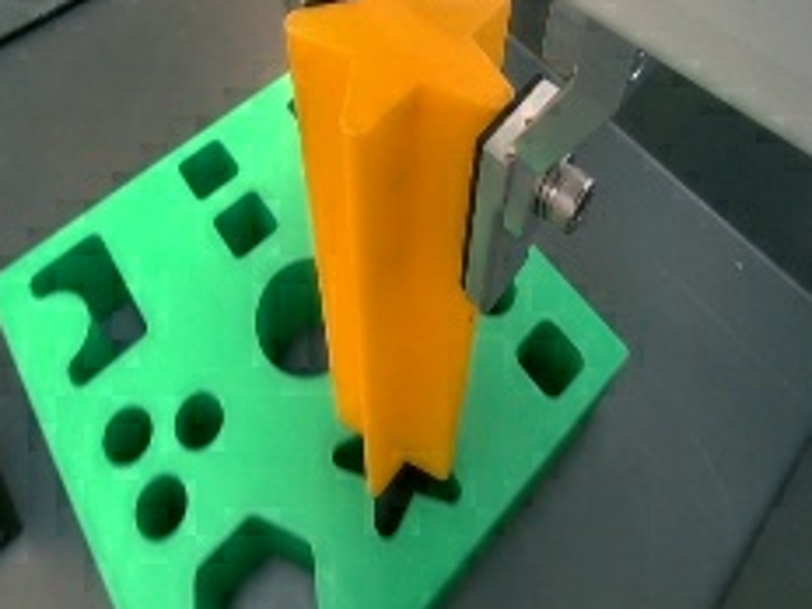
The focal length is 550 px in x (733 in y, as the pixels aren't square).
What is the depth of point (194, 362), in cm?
25.8
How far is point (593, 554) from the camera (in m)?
0.274
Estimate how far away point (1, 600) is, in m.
0.263
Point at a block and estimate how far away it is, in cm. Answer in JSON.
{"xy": [194, 393], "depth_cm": 25.2}
